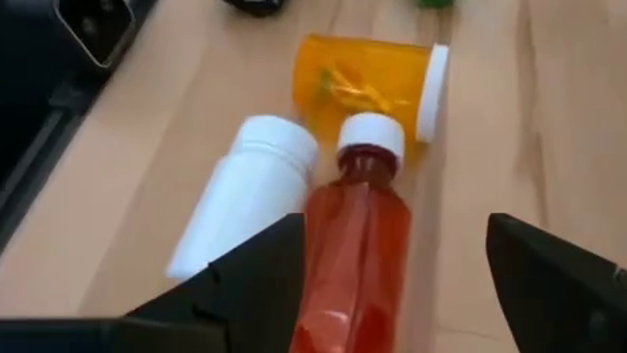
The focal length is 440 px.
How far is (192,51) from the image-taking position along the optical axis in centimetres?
25.6

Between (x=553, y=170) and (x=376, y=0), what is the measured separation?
14.8 cm

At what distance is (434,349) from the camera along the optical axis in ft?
0.540

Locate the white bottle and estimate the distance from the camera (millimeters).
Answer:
(244, 196), 163 millimeters

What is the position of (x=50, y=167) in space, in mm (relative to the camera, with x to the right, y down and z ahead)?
(-129, -5, 225)

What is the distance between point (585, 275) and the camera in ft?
0.221

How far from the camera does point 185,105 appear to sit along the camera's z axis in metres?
0.236

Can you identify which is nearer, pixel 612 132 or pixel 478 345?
pixel 478 345

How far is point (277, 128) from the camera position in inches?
6.89

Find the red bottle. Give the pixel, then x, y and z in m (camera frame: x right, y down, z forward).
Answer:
(353,253), at (0.015, 0.027, 0.154)

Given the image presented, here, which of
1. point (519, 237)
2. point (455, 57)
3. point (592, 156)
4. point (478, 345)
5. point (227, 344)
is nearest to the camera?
point (227, 344)

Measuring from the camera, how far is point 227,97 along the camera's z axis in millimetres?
237

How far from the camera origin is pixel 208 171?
0.704 feet

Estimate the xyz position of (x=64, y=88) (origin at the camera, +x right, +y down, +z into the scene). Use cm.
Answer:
(-13.6, -4.9, 24.7)

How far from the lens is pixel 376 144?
169 millimetres

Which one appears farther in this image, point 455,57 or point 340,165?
point 455,57

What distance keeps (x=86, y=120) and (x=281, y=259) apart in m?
0.196

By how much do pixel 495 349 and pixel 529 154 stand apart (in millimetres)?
94

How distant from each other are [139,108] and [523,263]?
8.32 inches
